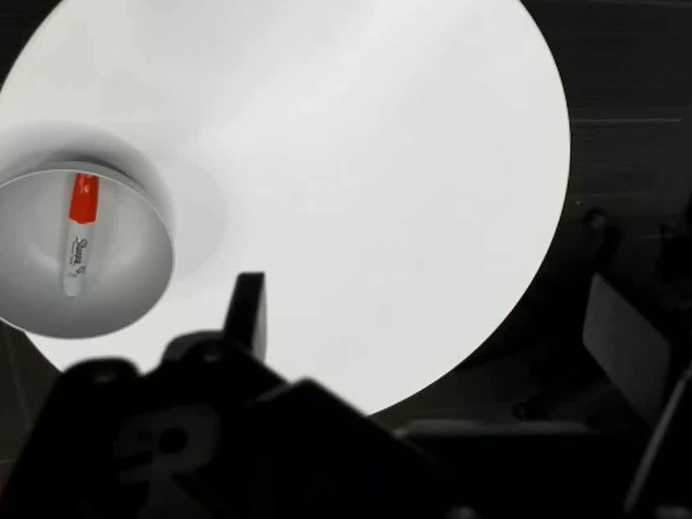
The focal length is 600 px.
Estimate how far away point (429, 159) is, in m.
0.61
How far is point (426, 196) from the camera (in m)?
0.63
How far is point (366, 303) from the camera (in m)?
0.69
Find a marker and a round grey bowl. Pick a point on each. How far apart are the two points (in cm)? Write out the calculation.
Marker: pixel (85, 184), depth: about 51.3 cm
Round grey bowl: pixel (13, 231), depth: about 53.3 cm
Gap in the image plane: about 8.3 cm
Depth gap = 53.3 - 51.3 = 2.0 cm
Straight-line distance = sqrt(gap in the image plane^2 + depth gap^2) = sqrt(8.3^2 + 2.0^2) = 8.5 cm
